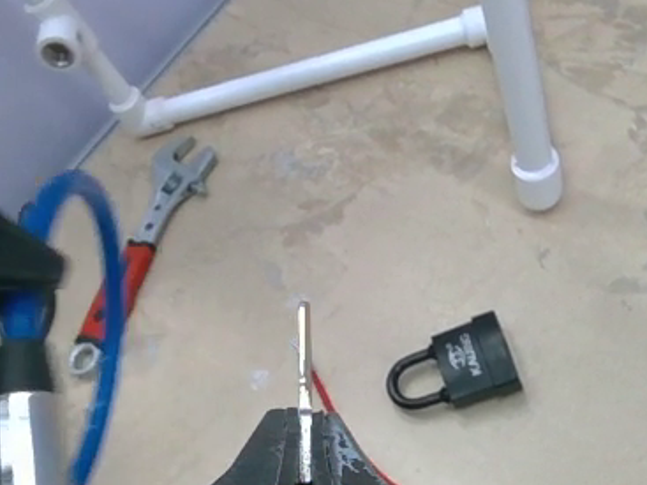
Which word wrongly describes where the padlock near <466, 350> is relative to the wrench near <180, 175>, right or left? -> left
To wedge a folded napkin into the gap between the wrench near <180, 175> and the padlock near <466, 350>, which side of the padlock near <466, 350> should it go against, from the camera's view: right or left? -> left
